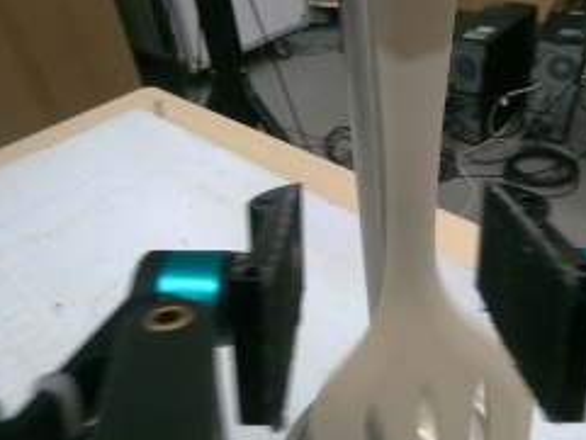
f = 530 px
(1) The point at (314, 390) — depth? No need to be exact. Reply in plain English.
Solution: Close to 36 cm.
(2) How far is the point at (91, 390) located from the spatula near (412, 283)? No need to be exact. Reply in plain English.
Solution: It's about 7 cm.
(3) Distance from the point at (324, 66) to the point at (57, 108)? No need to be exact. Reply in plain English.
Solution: Best guess: 114 cm.
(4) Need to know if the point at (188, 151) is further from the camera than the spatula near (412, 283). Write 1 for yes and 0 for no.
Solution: 1
